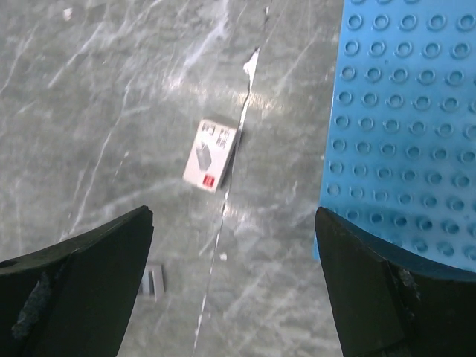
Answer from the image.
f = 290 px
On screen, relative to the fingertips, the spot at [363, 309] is lower.
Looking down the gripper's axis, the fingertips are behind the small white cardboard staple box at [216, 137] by 3.5 inches.
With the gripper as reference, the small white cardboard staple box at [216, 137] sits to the left.
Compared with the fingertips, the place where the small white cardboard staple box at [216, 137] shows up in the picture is higher.
